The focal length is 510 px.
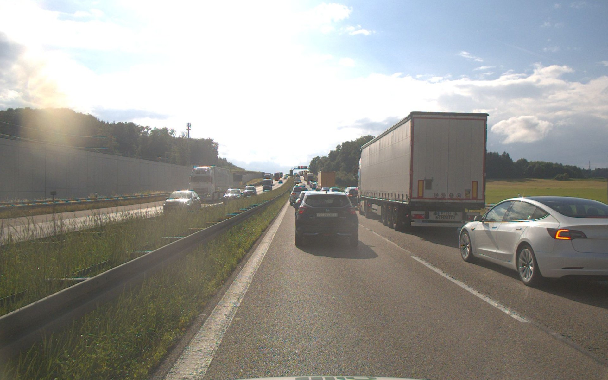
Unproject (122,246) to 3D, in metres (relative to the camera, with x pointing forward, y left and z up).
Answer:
(6.29, 2.29, -0.70)

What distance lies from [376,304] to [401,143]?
41.7 ft

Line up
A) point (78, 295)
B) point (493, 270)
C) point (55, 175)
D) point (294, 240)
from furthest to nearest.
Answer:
point (55, 175) → point (294, 240) → point (493, 270) → point (78, 295)

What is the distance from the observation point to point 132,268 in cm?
537

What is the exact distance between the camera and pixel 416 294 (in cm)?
769

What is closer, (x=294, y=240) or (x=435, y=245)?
(x=435, y=245)

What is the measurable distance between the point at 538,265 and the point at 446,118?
9576mm

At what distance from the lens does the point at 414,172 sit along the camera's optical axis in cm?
1710

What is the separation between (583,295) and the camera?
7620 mm

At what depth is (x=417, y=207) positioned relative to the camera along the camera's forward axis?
672 inches

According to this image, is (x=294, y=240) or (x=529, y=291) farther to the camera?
(x=294, y=240)

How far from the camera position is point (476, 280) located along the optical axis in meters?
8.87

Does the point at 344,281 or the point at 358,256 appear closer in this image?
the point at 344,281

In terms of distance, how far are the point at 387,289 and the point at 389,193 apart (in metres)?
13.2

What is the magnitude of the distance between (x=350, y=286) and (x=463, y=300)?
191 cm

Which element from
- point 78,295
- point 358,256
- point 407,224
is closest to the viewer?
point 78,295

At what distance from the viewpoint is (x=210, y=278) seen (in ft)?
27.1

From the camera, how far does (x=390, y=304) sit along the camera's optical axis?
691cm

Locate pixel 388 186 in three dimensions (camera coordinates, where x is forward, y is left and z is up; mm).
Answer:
(21413, -3345, 40)

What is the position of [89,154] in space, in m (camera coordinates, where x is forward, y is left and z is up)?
(60.63, 26.03, 3.67)

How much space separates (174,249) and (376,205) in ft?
62.7

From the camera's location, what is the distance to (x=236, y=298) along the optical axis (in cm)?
730

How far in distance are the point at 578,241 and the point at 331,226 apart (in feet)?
21.9
